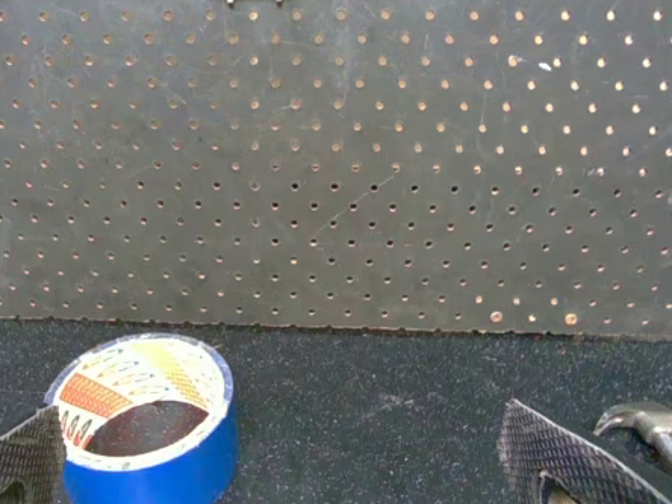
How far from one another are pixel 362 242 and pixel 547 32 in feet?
0.519

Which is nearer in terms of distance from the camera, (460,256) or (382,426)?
(382,426)

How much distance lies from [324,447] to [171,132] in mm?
209

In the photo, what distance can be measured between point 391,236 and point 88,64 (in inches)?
8.59

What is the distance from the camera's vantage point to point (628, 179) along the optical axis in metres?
0.316

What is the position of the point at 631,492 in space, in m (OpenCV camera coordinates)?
(0.039, 0.032, 0.070)

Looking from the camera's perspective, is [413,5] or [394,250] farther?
[394,250]

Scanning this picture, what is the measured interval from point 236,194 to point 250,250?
0.130ft

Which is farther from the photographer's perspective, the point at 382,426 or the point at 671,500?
the point at 382,426

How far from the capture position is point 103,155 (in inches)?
12.14

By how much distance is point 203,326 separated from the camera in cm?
35.2

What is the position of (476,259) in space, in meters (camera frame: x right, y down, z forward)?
(0.090, 0.005, 0.337)

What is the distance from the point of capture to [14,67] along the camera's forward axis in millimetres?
289

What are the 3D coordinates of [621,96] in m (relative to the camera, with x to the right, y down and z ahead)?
(0.160, -0.088, 0.299)

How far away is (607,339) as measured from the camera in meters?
0.358

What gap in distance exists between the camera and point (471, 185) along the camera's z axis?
318mm

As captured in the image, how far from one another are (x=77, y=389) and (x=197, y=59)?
0.199m

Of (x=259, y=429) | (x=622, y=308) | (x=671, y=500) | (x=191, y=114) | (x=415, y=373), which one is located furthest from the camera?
(x=622, y=308)

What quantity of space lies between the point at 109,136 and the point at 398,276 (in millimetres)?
210

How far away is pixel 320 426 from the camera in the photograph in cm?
28.2

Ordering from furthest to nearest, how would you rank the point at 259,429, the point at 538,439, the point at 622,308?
1. the point at 622,308
2. the point at 259,429
3. the point at 538,439

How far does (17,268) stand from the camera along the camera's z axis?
1.095 feet

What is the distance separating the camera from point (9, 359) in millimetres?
310
